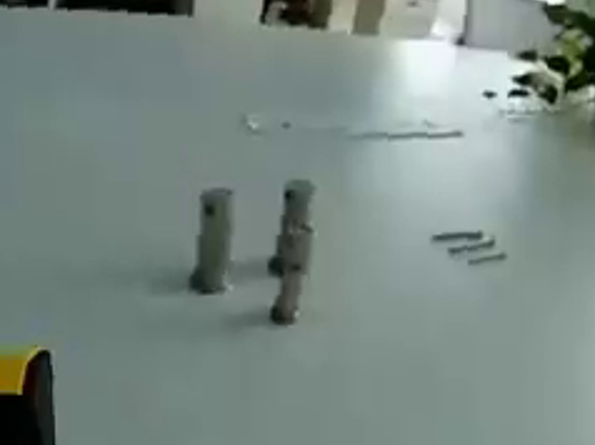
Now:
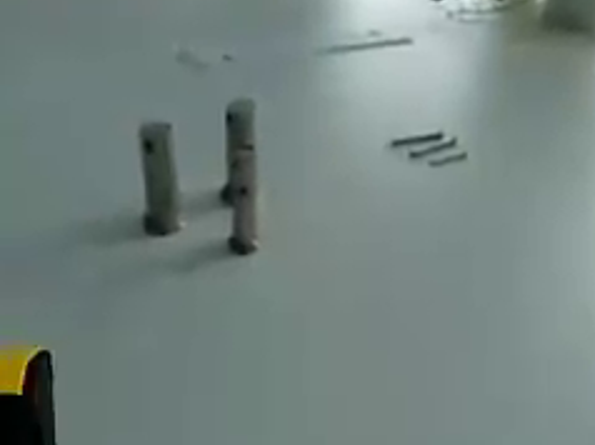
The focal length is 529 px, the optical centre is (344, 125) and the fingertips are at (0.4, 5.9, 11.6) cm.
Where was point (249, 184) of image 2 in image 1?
[301, 262]
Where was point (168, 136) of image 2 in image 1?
[228, 202]
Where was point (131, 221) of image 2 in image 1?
[176, 274]
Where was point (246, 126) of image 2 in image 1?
[303, 206]
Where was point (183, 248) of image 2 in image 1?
[225, 309]
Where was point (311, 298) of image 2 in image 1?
[346, 374]
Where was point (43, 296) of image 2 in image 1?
[75, 327]
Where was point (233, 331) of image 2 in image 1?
[268, 395]
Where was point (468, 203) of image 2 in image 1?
[501, 303]
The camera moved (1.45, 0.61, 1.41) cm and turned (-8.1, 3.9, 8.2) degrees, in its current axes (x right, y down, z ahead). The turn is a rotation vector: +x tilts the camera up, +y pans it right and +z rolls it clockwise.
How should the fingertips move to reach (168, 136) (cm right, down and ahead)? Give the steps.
Match in image 1: (228, 202)
Lens distortion: too large to triangulate
Depth by eye ≈ 27.7 cm
Right of the camera ≈ -9.6 cm
Down from the camera ≈ 0.6 cm
From the fingertips = (right, down, depth) − fingertips = (-9.6, 0.6, 27.7) − (0.4, 5.9, 11.6) = (-10.0, -5.3, 16.1) cm
Between the fingers? no
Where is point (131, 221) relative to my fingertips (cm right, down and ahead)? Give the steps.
Match in image 1: (176, 274)
Lens distortion: too large to triangulate
Depth by eye ≈ 30.4 cm
Right of the camera ≈ -13.2 cm
Down from the camera ≈ 5.9 cm
From the fingertips = (right, down, depth) − fingertips = (-13.2, 5.9, 30.4) − (0.4, 5.9, 11.6) = (-13.6, 0.0, 18.8) cm
Between the fingers? no
